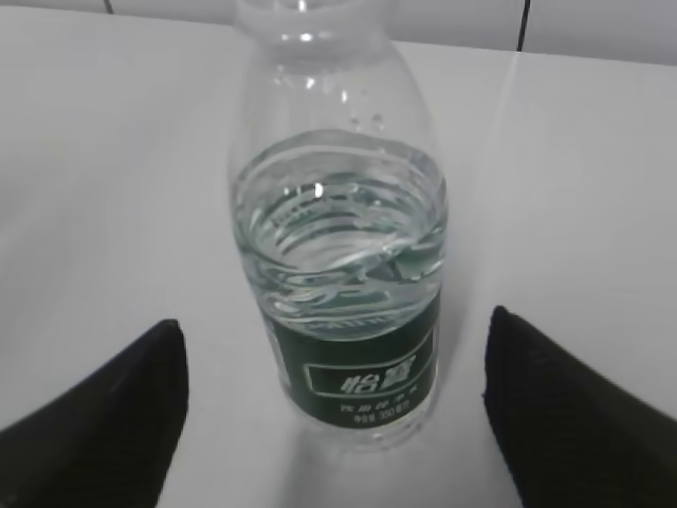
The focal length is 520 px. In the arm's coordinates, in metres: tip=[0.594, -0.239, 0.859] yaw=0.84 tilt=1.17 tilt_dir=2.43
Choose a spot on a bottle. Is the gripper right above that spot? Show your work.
Bottle: at (332, 318)
Where the gripper would land: (347, 481)
Gap right in the image ≈ -0.001 m
Gap up in the image ≈ 0.013 m
Image right, in the arm's axes = (cos(yaw), sin(yaw)) = (cos(0.84), sin(0.84)) = (0.667, 0.745)
Image up, in the arm's axes = (-sin(yaw), cos(yaw)) = (-0.745, 0.667)
Move = gap right × image right + gap up × image up = -0.001 × (0.667, 0.745) + 0.013 × (-0.745, 0.667) = (-0.010, 0.008) m
Goal = tip + move = (0.594, -0.239) + (-0.010, 0.008) = (0.584, -0.231) m
Length of the move = √((-0.010)² + 0.008²) = 0.013 m
Lined up (within 0.02 m)? 0.013 < 0.02, so yes
